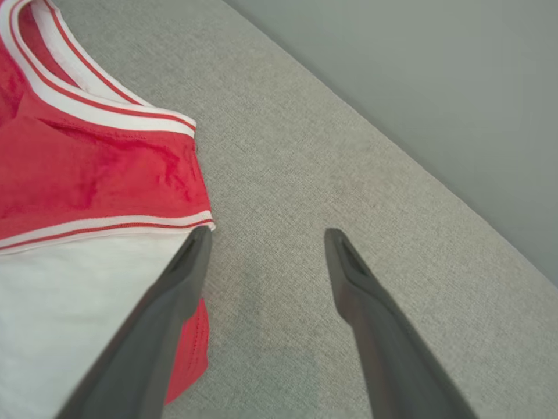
> Find the depth of the point at (505, 382). Answer in centimeters. Digits only.
24.1
> Camera distance of the point at (197, 77)? Answer in centimeters. Digits only.
23.0
> The point at (296, 110) — depth? Answer in centimeters. Digits only.
25.5
> Need to know if the point at (342, 269) is further from the camera than the point at (453, 252).
no
